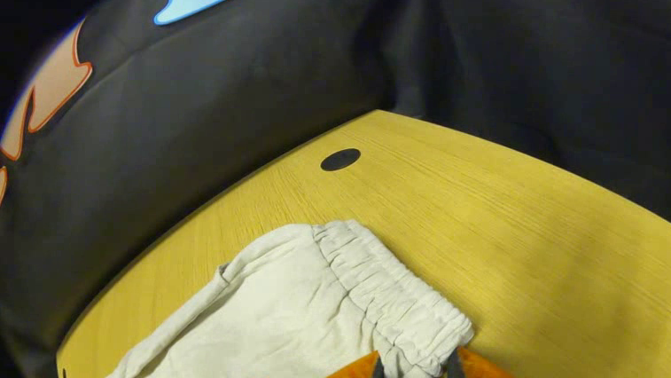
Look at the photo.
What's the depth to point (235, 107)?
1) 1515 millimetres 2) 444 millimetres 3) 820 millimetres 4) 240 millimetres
2
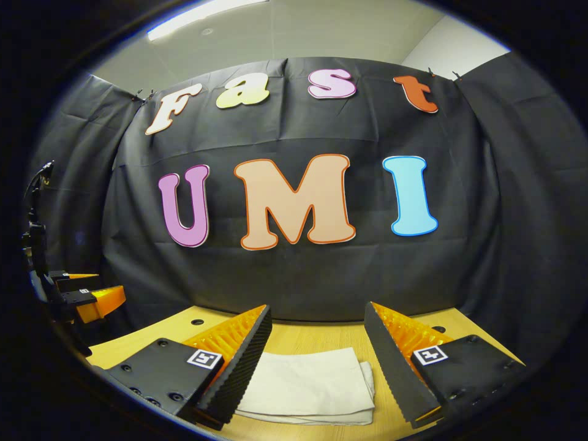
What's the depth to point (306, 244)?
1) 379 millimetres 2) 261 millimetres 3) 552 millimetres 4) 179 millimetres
3
